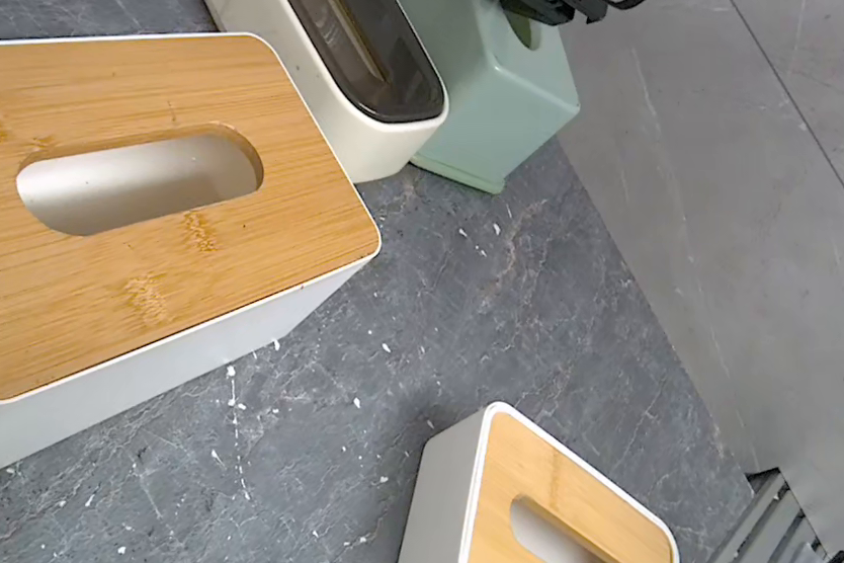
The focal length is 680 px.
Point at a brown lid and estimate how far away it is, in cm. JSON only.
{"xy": [33, 298], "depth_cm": 23.5}
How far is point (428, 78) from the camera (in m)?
0.489
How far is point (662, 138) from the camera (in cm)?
72.2
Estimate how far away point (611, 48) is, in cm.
73.4
